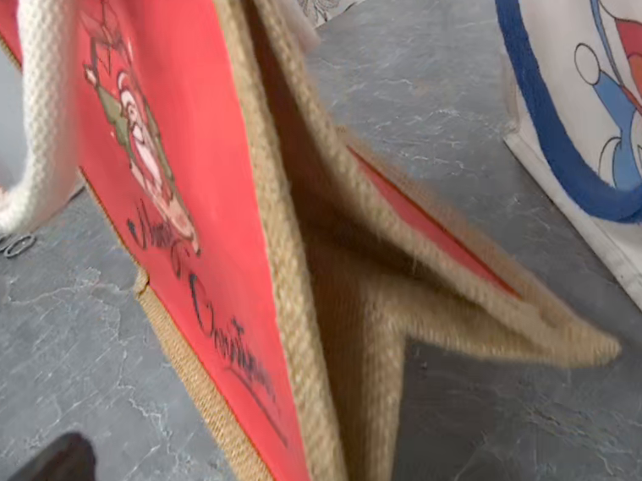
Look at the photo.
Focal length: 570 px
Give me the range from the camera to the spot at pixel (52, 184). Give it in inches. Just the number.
6.9
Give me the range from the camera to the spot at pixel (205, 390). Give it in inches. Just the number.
10.9
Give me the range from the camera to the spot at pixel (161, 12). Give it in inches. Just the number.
5.6
